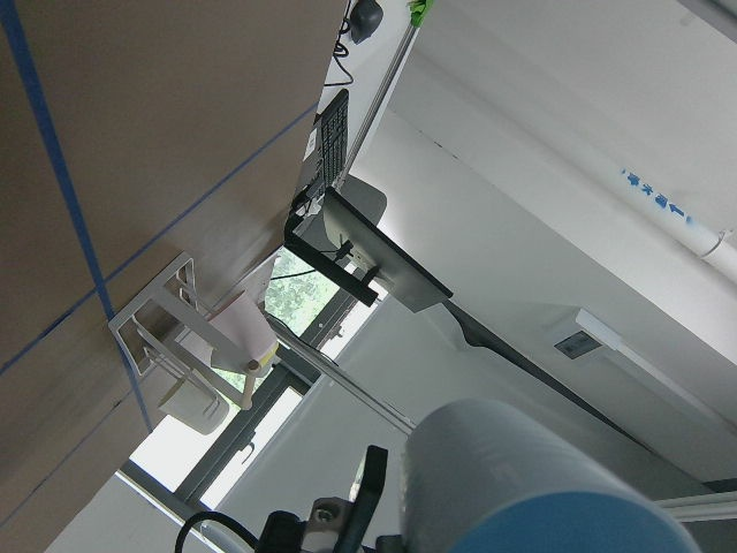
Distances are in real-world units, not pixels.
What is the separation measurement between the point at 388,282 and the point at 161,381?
0.549m

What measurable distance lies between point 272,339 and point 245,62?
358 millimetres

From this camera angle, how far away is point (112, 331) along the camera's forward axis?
2.155 feet

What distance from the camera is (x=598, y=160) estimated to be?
236.2cm

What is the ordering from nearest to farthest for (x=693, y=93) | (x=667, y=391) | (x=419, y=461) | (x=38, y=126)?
(x=419, y=461) → (x=38, y=126) → (x=693, y=93) → (x=667, y=391)

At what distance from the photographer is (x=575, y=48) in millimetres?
2442

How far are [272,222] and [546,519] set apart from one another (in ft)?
2.828

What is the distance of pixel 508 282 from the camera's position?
2733 mm

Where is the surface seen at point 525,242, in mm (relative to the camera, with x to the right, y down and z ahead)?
(722, -171, 2468)

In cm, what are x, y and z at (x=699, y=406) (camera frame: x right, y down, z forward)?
(157.7, 60.4, 254.7)

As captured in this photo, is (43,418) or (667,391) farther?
(667,391)

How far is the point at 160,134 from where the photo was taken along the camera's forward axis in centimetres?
47.7

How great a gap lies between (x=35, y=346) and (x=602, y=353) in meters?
2.571

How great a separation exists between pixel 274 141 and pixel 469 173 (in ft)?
5.781

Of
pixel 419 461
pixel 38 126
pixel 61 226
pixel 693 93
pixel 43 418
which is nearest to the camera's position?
pixel 419 461

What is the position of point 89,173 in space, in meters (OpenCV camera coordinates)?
(-0.222, -0.084, 0.425)

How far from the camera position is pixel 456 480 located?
19.3 centimetres

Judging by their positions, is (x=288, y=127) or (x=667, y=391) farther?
(x=667, y=391)

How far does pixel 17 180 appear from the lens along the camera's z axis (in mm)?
361

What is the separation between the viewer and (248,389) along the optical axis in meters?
0.754

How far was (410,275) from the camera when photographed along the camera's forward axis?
1.081m

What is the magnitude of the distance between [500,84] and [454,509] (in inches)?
98.50
